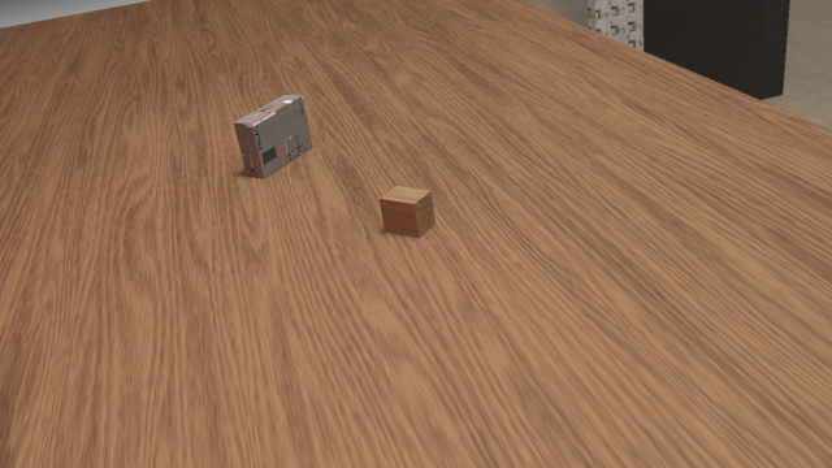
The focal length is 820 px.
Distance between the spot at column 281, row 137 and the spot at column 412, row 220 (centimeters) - 21 cm
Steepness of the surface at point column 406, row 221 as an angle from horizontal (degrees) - 90 deg
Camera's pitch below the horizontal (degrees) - 27 deg
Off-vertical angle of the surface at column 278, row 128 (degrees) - 0 deg
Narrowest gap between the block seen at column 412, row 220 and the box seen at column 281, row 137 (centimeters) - 16 cm
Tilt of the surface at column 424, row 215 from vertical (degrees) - 0 deg
